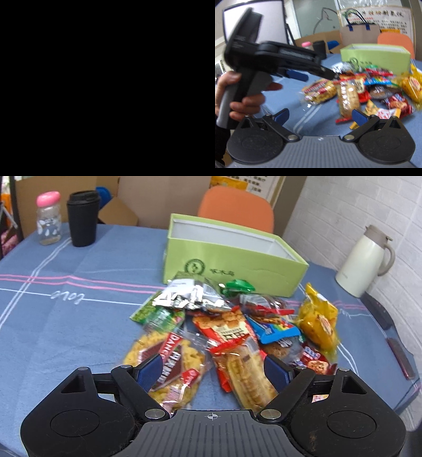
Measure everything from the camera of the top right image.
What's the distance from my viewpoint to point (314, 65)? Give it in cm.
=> 11.4 cm
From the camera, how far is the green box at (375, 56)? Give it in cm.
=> 29.8 cm
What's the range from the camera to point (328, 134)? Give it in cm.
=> 16.9 cm
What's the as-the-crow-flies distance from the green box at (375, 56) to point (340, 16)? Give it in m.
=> 1.066 m
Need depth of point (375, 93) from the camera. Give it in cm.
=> 19.8 cm
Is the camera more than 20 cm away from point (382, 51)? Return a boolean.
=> True
